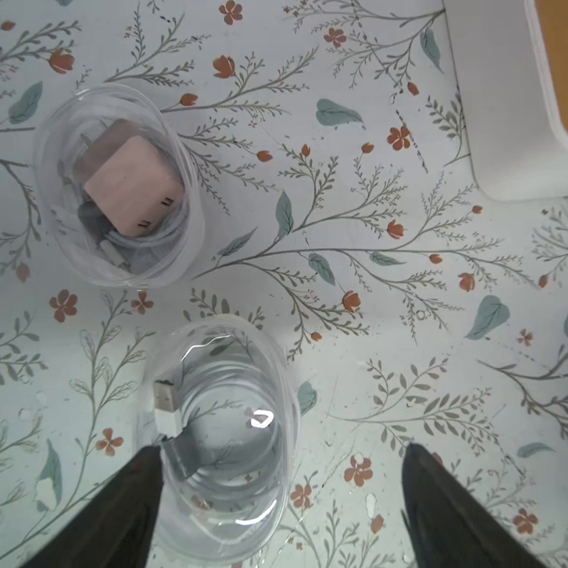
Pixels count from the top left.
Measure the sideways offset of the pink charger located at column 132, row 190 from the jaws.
Left 81 mm.

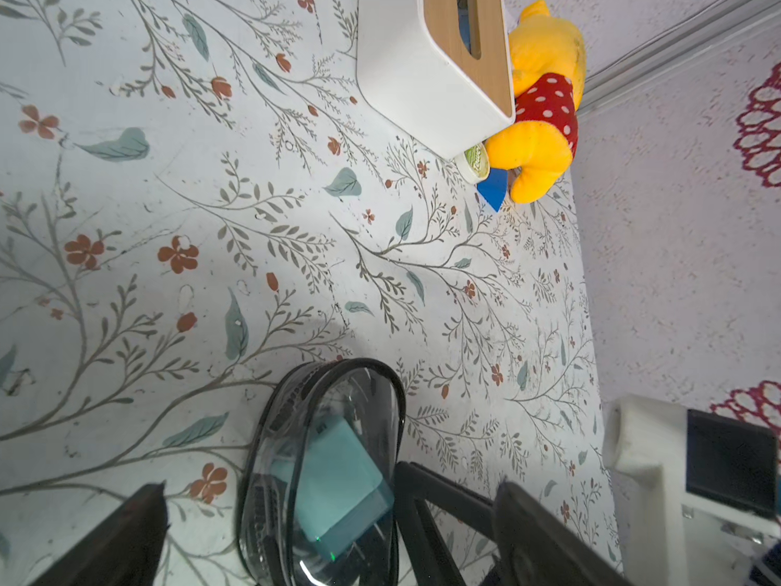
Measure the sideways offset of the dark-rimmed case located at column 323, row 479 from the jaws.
Left 6 mm.

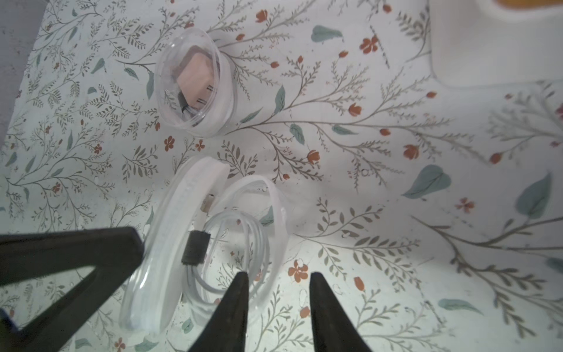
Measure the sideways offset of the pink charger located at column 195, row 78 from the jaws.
Left 89 mm.

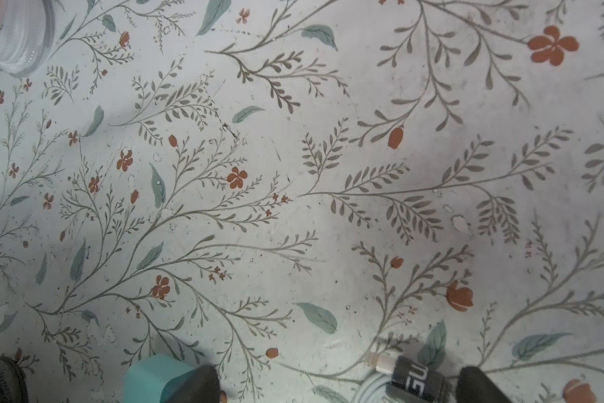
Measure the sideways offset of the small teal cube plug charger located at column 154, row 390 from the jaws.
Left 103 mm.

